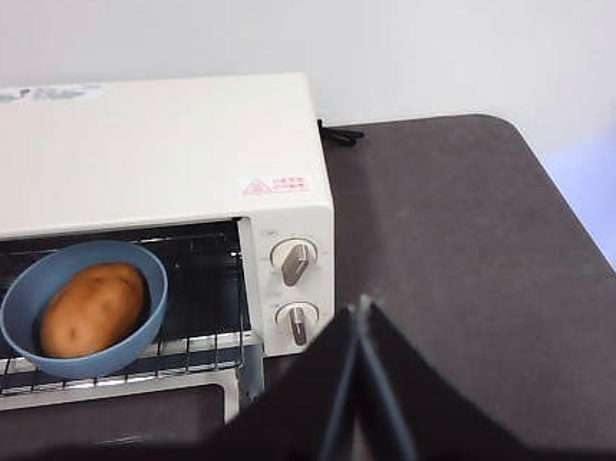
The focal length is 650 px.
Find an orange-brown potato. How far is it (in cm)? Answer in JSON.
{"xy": [91, 308], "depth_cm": 49.8}
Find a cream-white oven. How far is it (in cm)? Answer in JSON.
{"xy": [109, 161], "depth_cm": 51.4}
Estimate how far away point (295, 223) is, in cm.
49.1
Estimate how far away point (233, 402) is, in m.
0.572
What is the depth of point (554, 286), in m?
0.714
